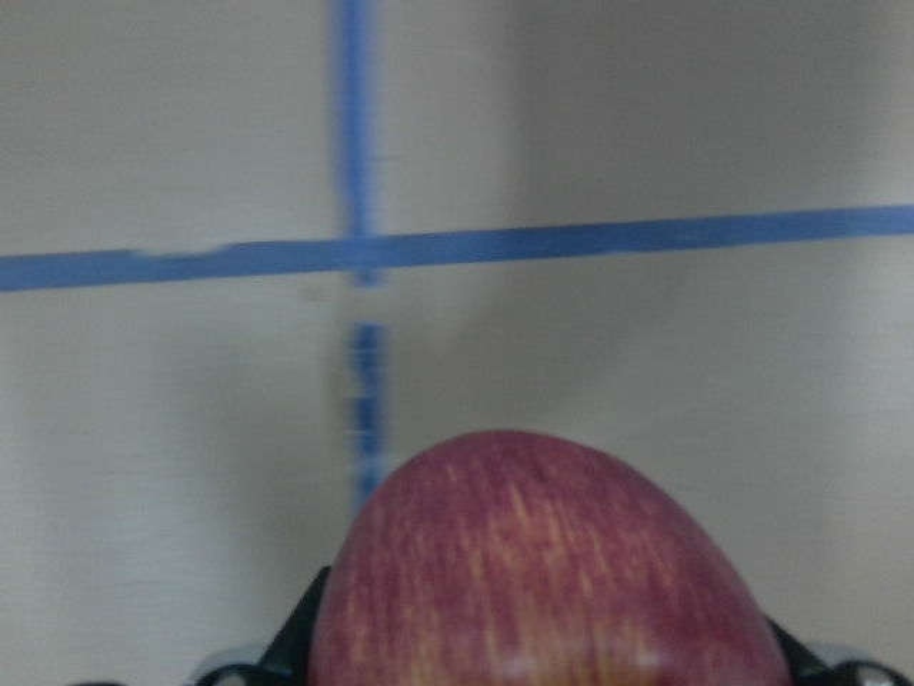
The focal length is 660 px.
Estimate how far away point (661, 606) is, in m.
0.111
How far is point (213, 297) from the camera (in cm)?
21.3
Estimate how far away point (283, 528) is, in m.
0.235
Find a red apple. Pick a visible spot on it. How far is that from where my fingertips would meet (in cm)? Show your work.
Where the fingertips would meet: at (512, 583), depth ≈ 16.0 cm
Red apple: at (519, 558), depth ≈ 11.5 cm
Forward = object depth − fingertip depth = 11.5 − 16.0 = -4.5 cm
Right of the fingertips ≈ -0.2 cm
Down from the fingertips ≈ -2.0 cm
Straight-line distance = √(forward² + right² + down²) = √((-4.5)² + (-0.2)² + (-2.0)²) = 4.9 cm
